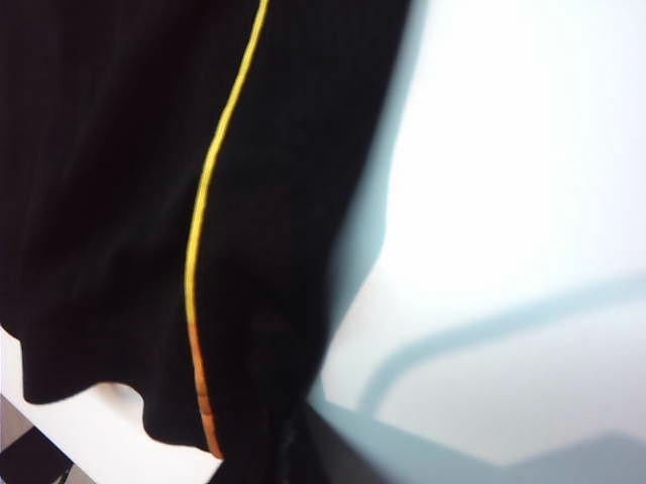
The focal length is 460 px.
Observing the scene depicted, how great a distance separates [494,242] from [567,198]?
1.4 centimetres

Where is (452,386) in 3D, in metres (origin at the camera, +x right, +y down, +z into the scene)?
(0.025, 0.030, 0.093)

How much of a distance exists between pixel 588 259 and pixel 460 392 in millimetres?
36

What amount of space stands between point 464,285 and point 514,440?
0.101 ft

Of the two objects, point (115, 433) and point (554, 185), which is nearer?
point (554, 185)

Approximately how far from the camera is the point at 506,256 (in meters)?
0.082

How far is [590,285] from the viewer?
0.247ft

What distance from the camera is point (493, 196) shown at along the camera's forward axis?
0.082 metres

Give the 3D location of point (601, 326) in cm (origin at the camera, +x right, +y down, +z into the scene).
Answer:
(4.5, 1.4, 7.6)

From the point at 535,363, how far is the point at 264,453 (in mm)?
52

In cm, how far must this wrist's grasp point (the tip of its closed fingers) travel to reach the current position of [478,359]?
4.1

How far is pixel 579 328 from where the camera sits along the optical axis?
3.05 inches

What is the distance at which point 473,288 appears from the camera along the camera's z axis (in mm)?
87

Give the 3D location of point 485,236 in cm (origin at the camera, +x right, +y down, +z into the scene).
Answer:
(2.9, -0.1, 8.4)

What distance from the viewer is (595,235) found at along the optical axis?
2.91 inches

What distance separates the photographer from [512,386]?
0.086 metres

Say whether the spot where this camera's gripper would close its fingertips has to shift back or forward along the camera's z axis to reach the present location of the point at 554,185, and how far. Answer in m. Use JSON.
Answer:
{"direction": "back", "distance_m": 0.020}

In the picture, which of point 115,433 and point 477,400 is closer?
point 477,400

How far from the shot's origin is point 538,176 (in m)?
0.077

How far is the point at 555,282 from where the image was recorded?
0.078 meters

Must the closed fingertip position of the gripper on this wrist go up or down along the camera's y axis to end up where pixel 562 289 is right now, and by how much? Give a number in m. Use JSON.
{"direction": "up", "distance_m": 0.029}

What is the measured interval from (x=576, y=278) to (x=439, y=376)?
3.4 centimetres

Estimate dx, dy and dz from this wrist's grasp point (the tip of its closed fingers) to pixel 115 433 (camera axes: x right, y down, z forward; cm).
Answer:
(-7.5, 3.9, 8.6)

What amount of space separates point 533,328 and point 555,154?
3.0 centimetres
